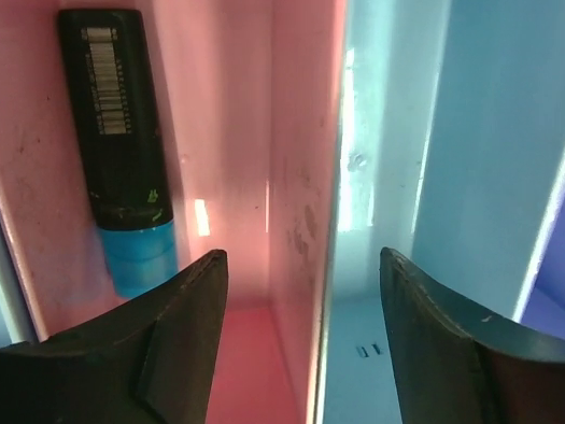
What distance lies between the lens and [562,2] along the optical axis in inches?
4.46

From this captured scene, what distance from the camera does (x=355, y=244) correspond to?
0.664ft

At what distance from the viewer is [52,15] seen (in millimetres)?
123

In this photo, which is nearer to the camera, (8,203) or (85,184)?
(8,203)

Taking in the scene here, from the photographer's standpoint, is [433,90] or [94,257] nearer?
[94,257]

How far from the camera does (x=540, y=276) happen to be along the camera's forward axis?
222mm

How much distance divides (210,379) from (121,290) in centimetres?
6.2

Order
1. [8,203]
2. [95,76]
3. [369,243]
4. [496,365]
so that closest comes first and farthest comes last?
1. [496,365]
2. [8,203]
3. [95,76]
4. [369,243]

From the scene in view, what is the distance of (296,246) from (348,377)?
0.07 m

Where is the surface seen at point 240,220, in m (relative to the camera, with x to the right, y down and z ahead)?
(-0.018, 0.003, 0.181)

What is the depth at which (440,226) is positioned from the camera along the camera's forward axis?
0.600 ft

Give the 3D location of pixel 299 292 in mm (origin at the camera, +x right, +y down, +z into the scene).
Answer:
(6, 26, 138)

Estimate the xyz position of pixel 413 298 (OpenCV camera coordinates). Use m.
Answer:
(0.032, 0.021, 0.101)

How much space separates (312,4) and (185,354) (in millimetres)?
89

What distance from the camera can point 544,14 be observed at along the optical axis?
0.12 metres

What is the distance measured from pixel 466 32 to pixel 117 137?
0.430ft

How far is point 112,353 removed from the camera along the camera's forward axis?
6.5 cm

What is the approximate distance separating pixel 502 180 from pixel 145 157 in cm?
12.4

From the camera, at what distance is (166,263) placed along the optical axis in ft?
0.55

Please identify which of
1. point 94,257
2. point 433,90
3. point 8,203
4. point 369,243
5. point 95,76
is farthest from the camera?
point 369,243

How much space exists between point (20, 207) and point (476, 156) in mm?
146

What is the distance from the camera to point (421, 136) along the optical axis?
0.600 feet

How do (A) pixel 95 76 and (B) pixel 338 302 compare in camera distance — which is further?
(B) pixel 338 302
